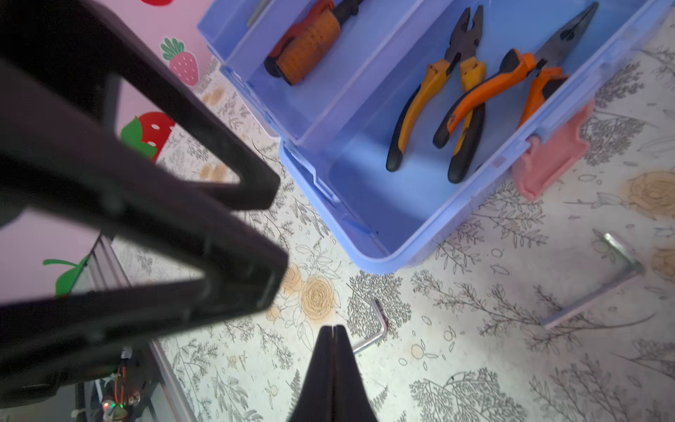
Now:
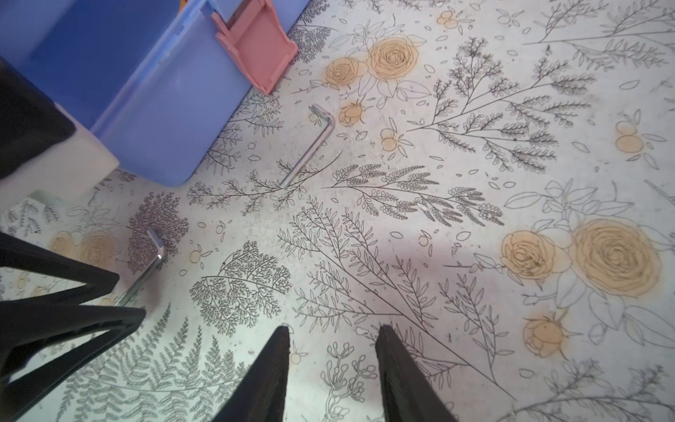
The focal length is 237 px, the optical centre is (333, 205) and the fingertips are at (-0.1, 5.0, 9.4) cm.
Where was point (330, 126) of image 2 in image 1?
[633, 270]
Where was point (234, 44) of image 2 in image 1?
[532, 161]
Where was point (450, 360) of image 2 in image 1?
out of view
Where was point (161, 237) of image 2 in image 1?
[382, 312]
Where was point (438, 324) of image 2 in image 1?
out of view
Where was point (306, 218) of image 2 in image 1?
[578, 382]
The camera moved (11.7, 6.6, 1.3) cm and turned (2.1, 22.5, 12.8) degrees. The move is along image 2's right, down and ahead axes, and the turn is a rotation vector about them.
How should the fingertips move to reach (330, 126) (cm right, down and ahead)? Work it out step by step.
Same point in image 1: (633, 270)
Lens distortion: small
Without the rotation = (633, 270) rotated by (-2.1, -22.5, -12.8) degrees = (472, 219)
Disparity in x = 472 - 330 = 142 px
Pixels from centre = 472 - 333 = 139 px
Depth = (focal length * move right - pixels from centre * move ahead) / disparity = (237 * 11.7 - 139 * 1.3) / 142 = (2772.9 - 180.7) / 142 = 2592.2 / 142 = 18.3 cm
Right of the camera ~ -0.3 cm
Down from the camera ~ -5.7 cm
Offset = (right, down, depth) - fingertips = (-0.3, -5.7, 18.3) - (-0.1, 5.0, 9.4) = (-0.2, -10.7, 8.9) cm
Would the fingertips close on that exact spot? no
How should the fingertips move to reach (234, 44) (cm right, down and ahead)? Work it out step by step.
Same point in image 1: (532, 161)
Lens distortion: small
Without the rotation = (532, 161) rotated by (-2.1, -22.5, -12.8) degrees = (398, 152)
Disparity in x = 398 - 234 = 164 px
Pixels from centre = 398 - 333 = 65 px
Depth = (focal length * move right - pixels from centre * move ahead) / disparity = (237 * 11.7 - 65 * 1.3) / 164 = (2772.9 - 84.5) / 164 = 2688.4 / 164 = 16.4 cm
Right of the camera ~ -6.9 cm
Down from the camera ~ -10.5 cm
Offset = (right, down, depth) - fingertips = (-6.9, -10.5, 16.4) - (-0.1, 5.0, 9.4) = (-6.8, -15.5, 7.0) cm
Would the fingertips close on that exact spot? no
